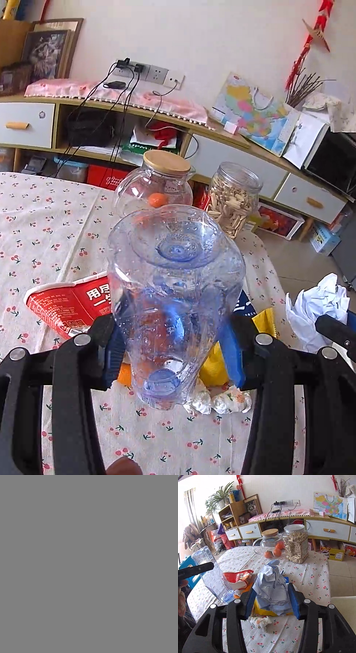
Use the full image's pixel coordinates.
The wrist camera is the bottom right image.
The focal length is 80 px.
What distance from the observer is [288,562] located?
0.371 meters

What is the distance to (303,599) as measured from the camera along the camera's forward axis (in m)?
0.077

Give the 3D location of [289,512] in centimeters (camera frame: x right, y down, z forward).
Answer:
(22.8, -53.5, 73.3)

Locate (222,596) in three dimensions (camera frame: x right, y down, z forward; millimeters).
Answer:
(-130, 92, 204)

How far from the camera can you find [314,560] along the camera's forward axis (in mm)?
331

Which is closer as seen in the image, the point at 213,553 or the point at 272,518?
the point at 272,518

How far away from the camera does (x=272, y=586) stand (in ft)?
0.319

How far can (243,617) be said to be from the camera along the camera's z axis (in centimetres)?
6.3

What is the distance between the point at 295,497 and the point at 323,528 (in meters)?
0.541

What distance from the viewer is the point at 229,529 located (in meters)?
1.241

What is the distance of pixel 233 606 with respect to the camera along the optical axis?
0.225 ft

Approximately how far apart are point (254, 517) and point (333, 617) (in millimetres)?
1249

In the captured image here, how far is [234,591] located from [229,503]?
1355 millimetres

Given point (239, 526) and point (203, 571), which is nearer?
point (203, 571)

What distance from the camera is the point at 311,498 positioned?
656 millimetres

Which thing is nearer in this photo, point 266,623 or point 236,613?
point 236,613

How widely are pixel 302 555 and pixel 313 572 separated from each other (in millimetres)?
84
